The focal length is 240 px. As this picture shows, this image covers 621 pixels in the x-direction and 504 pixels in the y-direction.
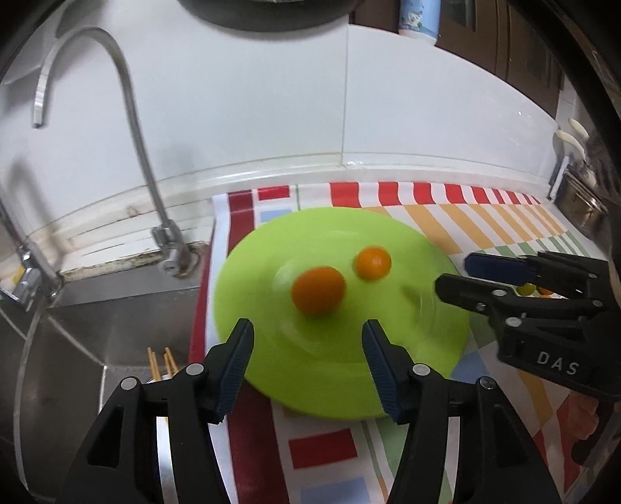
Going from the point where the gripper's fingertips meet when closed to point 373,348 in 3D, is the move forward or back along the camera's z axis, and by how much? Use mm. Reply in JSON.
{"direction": "back", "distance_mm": 34}

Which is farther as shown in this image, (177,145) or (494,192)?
(494,192)

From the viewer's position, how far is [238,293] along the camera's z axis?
0.191m

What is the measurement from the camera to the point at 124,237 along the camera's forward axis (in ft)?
0.911

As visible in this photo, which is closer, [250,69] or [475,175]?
[250,69]

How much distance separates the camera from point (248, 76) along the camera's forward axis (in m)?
0.205

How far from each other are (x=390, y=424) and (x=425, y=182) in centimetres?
35.0

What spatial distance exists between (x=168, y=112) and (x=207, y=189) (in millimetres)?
119

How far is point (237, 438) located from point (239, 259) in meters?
0.153

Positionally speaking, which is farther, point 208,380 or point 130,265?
point 130,265

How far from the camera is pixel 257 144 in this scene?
271 millimetres

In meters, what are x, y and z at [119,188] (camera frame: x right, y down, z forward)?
(-0.270, -0.107, 0.251)

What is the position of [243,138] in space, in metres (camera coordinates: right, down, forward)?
(-0.080, -0.155, 0.261)

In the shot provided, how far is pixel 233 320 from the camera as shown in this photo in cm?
17.2

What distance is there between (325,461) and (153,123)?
14.67 inches

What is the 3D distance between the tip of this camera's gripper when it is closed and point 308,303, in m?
0.048

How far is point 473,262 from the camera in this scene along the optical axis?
0.149 meters

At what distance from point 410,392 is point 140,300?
0.911ft

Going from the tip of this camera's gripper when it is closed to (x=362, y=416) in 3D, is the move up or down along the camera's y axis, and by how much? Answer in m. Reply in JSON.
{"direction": "down", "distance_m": 0.059}

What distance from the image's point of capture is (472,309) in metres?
0.108

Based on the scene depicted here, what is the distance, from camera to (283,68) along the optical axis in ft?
0.676

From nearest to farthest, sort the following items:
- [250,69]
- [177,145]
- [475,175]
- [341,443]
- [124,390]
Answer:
1. [124,390]
2. [341,443]
3. [250,69]
4. [177,145]
5. [475,175]

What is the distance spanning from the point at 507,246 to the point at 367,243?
23.5 cm

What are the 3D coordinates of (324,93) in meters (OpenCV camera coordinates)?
(0.020, -0.208, 0.238)

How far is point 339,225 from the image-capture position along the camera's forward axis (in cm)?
26.0

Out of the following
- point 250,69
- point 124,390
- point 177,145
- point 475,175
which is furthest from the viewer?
point 475,175

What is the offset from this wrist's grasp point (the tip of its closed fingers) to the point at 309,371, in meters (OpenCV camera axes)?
(0.001, 0.039, 0.019)
